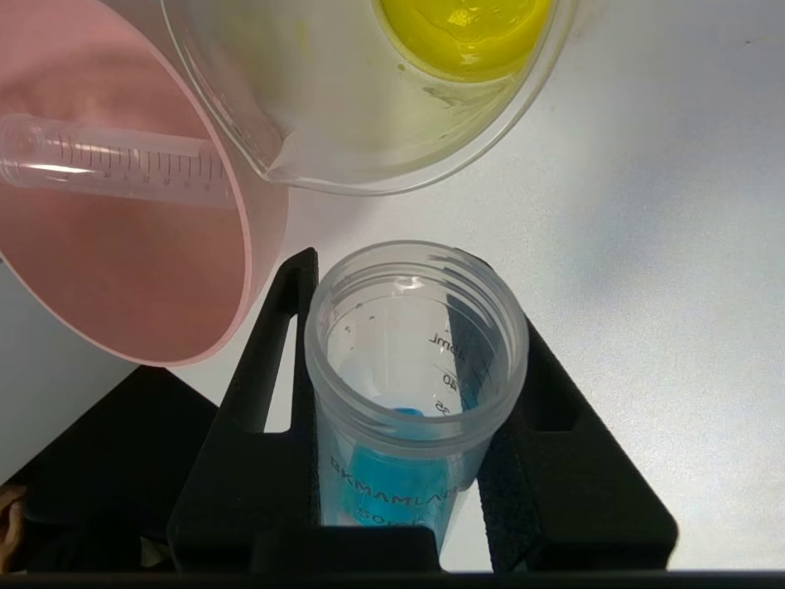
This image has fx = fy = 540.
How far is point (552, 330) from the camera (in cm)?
22.7
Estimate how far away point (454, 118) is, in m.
0.198
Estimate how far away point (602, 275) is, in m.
0.206
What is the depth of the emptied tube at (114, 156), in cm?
22.9
